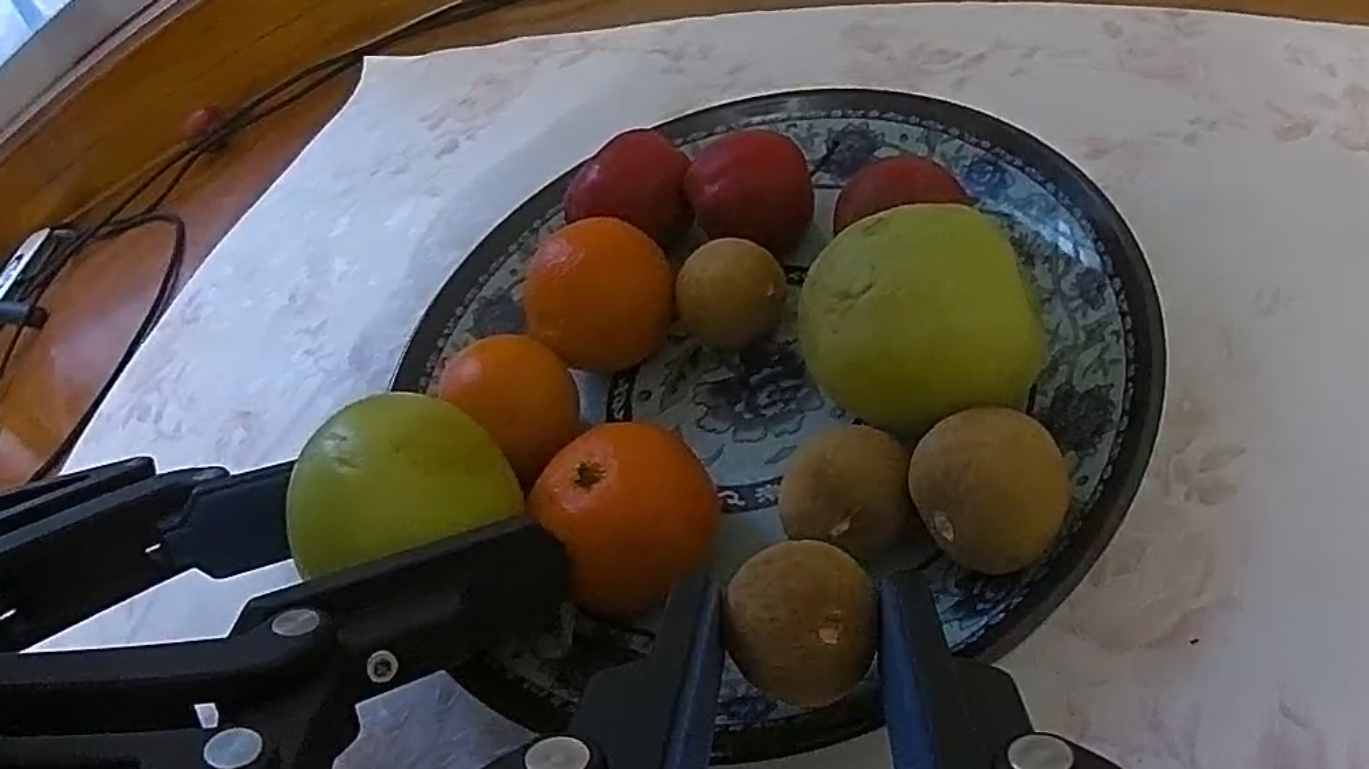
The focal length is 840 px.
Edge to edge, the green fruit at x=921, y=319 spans 4 centimetres.
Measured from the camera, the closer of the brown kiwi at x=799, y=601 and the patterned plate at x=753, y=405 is the brown kiwi.
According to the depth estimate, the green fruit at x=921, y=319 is 14 centimetres from the camera.
